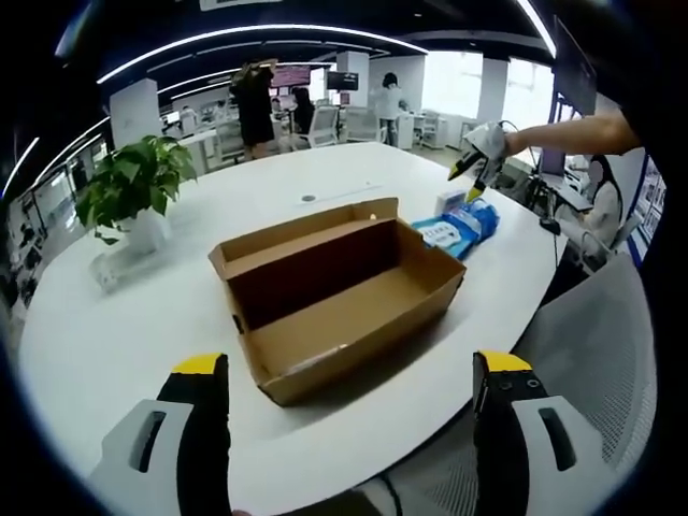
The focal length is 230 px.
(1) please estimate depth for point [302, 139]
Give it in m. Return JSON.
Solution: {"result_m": 2.53}
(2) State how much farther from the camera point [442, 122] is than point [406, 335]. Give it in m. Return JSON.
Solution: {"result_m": 3.82}
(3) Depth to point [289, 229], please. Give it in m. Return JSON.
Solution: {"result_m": 0.44}
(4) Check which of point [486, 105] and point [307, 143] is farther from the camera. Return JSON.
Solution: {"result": "point [486, 105]"}
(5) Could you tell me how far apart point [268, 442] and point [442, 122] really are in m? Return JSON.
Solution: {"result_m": 5.45}
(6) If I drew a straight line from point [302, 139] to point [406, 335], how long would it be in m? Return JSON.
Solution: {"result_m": 2.82}
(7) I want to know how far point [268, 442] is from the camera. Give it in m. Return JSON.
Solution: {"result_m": 0.18}
